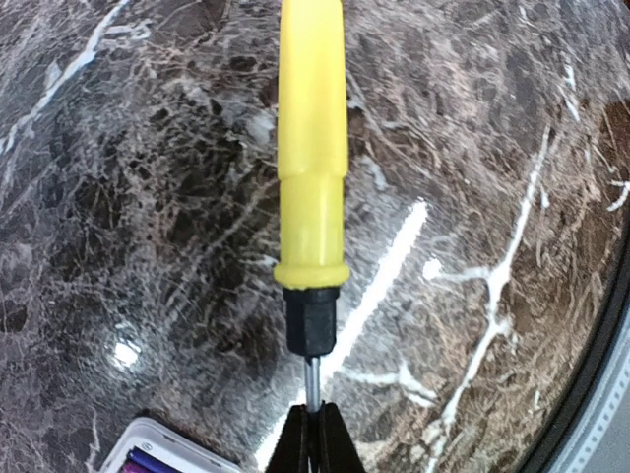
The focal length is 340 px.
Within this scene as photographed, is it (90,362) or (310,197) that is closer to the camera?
(310,197)

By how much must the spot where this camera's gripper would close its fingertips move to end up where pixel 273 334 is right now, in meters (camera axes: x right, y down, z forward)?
(-0.015, -0.017, 0.034)

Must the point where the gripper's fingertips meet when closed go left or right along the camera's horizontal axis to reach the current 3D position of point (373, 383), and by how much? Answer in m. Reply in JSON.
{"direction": "right", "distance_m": 0.027}

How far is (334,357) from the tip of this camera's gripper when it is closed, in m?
0.041

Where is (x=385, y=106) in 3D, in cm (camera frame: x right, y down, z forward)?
(3.4, -5.6, 13.5)

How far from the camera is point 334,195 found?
0.253 ft

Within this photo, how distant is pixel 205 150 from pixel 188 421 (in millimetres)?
109

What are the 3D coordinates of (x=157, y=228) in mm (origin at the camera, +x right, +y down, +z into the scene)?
(-55, -4, 117)

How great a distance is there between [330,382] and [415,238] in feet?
0.231

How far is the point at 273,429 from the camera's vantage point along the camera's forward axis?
127mm

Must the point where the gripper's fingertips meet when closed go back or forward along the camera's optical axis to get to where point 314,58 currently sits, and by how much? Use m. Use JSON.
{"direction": "back", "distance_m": 0.019}

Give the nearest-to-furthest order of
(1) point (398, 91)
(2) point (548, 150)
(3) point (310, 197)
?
(3) point (310, 197) → (1) point (398, 91) → (2) point (548, 150)

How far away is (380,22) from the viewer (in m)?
0.134

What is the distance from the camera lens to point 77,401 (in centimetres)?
10.9

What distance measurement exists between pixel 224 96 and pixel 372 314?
106mm

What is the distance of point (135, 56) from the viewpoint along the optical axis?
112 mm

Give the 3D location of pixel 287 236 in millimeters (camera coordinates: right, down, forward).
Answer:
(-4, 0, 78)

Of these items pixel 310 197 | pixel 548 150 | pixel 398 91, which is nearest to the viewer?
pixel 310 197

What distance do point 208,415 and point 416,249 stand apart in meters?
0.112

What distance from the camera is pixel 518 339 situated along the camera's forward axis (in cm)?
15.5

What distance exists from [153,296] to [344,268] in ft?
0.255

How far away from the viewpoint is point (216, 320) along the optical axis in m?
0.122

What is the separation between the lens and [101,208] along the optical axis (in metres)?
0.111

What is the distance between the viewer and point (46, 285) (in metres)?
0.106

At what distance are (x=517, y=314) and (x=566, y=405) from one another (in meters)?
0.110

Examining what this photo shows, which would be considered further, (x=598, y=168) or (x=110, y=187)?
(x=598, y=168)

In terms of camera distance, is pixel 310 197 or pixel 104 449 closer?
pixel 310 197
